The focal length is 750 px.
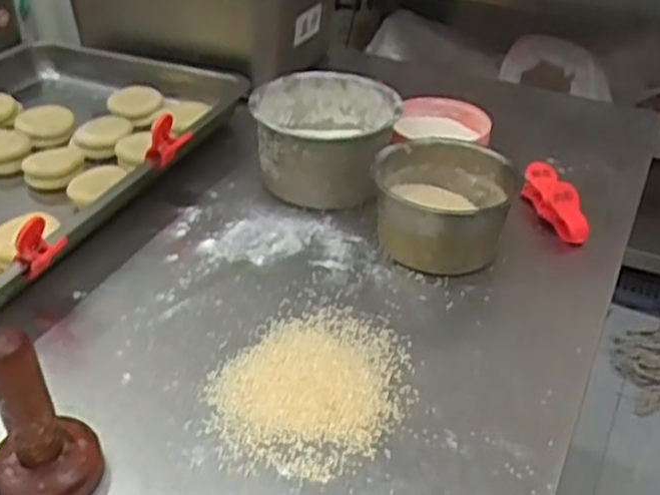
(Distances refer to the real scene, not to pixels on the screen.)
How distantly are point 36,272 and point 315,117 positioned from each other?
1.151 feet

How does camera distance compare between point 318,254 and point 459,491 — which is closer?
point 459,491

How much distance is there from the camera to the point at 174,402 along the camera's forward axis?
54.3 centimetres

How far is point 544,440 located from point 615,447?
3.737ft

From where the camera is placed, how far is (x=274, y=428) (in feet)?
1.723

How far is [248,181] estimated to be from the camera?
2.585 feet

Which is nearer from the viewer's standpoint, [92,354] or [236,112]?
[92,354]

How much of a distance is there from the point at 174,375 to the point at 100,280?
0.142 m

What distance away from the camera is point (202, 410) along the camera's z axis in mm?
537

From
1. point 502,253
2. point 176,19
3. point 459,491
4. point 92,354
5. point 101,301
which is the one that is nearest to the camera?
point 459,491

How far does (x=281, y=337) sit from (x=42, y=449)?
207 millimetres

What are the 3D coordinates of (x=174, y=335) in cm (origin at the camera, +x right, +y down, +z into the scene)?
(-12.5, 7.0, 59.8)

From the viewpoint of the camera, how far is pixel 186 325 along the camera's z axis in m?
0.609

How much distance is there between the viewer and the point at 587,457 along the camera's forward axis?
1539 mm

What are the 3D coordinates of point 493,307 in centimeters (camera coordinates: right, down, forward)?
(14.3, 5.2, 65.9)

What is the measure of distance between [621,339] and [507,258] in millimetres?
1186

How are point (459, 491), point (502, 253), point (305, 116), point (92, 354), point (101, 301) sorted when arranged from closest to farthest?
point (459, 491), point (92, 354), point (101, 301), point (502, 253), point (305, 116)

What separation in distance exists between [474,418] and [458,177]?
0.283 metres

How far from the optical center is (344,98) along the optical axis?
2.684 ft

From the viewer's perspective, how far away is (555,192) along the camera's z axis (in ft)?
2.424

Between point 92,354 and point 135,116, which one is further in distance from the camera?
point 135,116

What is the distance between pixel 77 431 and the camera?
497 millimetres

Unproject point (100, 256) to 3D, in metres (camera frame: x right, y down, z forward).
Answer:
(-0.210, 0.008, 0.680)
